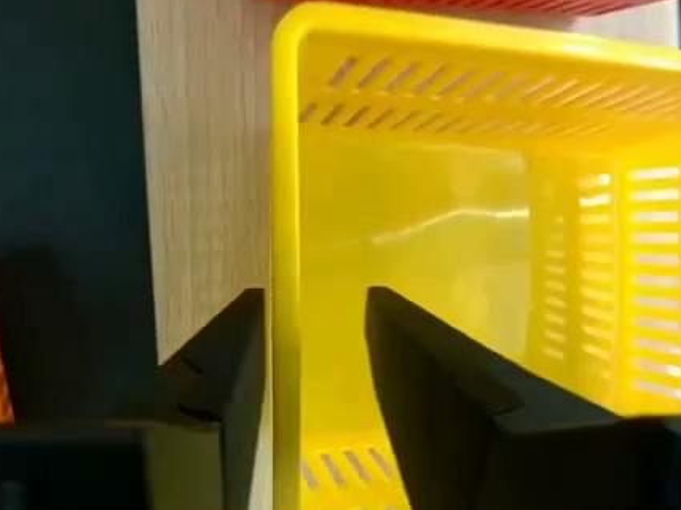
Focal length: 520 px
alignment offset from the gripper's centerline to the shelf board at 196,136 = 3.4 cm to the left, 2.9 cm up.
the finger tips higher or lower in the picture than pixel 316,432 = Higher.
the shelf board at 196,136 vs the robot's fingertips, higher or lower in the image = Higher.
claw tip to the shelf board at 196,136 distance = 6.7 cm.
